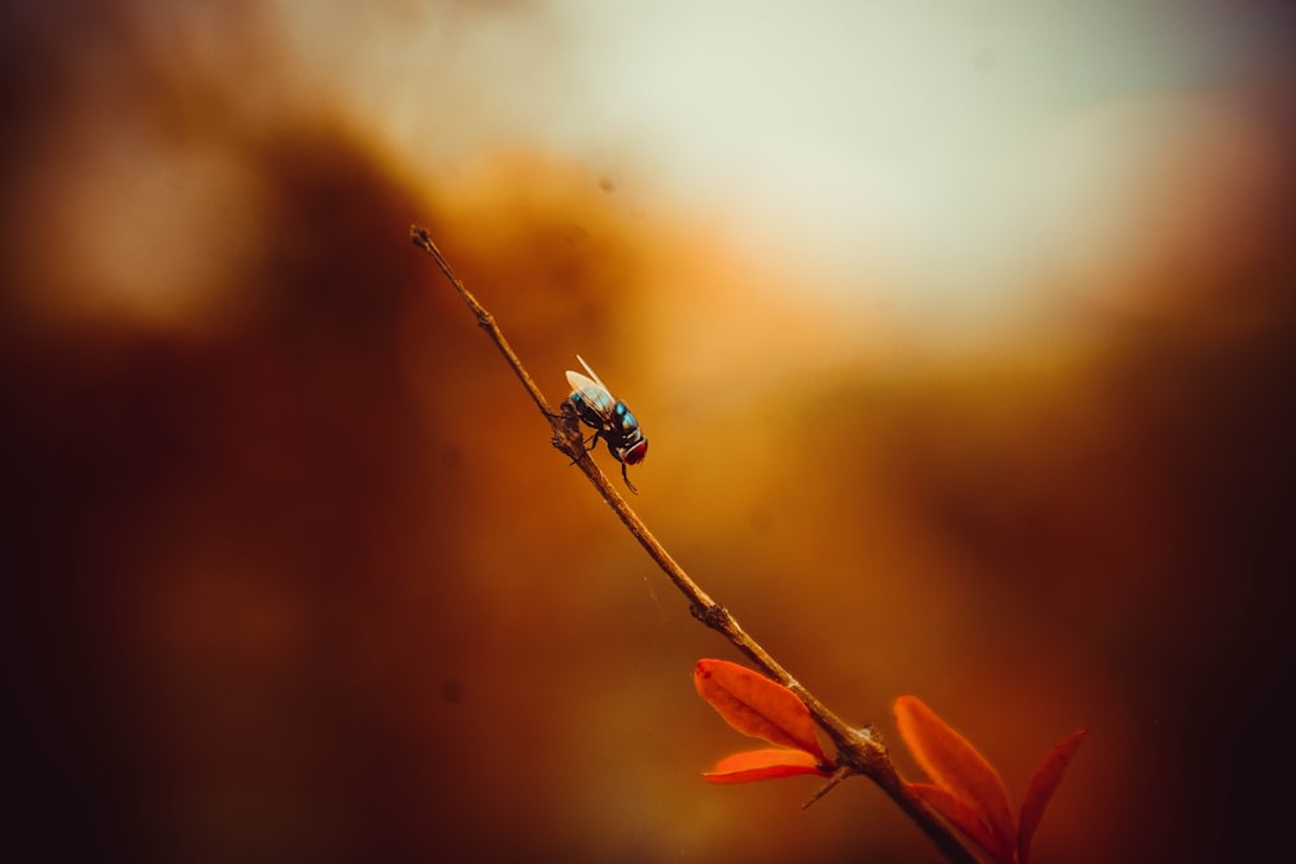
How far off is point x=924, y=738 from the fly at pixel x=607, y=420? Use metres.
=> 0.032 metres.
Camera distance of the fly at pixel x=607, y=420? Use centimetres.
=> 6.2 centimetres.
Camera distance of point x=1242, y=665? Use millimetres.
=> 69 millimetres.
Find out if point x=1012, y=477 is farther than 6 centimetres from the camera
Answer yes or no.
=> Yes.
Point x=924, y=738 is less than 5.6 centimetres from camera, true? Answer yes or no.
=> Yes.
